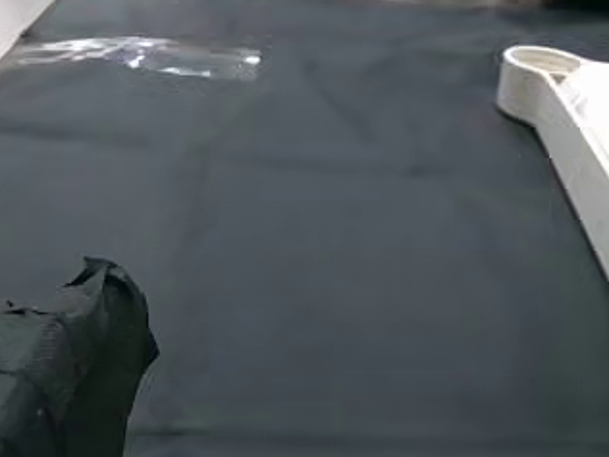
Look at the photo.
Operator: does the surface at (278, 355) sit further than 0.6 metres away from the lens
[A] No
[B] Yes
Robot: A
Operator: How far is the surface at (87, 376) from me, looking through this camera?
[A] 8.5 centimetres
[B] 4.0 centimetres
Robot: A
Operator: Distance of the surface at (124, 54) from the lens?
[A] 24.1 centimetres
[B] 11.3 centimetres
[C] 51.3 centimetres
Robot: C
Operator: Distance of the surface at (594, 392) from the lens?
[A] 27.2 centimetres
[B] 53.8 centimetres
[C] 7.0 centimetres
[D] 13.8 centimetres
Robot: A
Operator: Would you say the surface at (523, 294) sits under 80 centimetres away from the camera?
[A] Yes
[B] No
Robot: A
